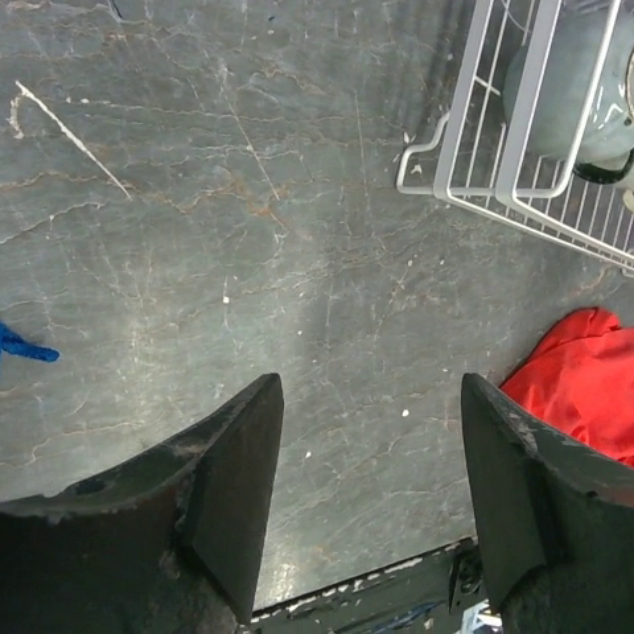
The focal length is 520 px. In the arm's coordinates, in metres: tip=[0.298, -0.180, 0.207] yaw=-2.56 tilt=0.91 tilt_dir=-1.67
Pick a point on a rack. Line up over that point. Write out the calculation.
Rack: at (485, 172)
Going straight down, the gripper lands at: (160, 292)
Offset right in the picture ≈ 0.280 m
Offset up in the picture ≈ 0.074 m
Picture right, in the arm's axes = (cos(yaw), sin(yaw)) = (cos(-2.56), sin(-2.56)) = (-0.836, -0.549)
Picture up, in the arm's axes = (-sin(yaw), cos(yaw)) = (0.549, -0.836)
Move = offset right × picture right + offset up × picture up = 0.280 × (-0.836, -0.549) + 0.074 × (0.549, -0.836) = (-0.193, -0.216) m
Target = tip + move = (0.298, -0.180) + (-0.193, -0.216) = (0.105, -0.396) m
Distance to move = √((-0.193)² + (-0.216)²) = 0.290 m
Lined up before moving (within 0.02 m)? 0.290 ≥ 0.02, so no
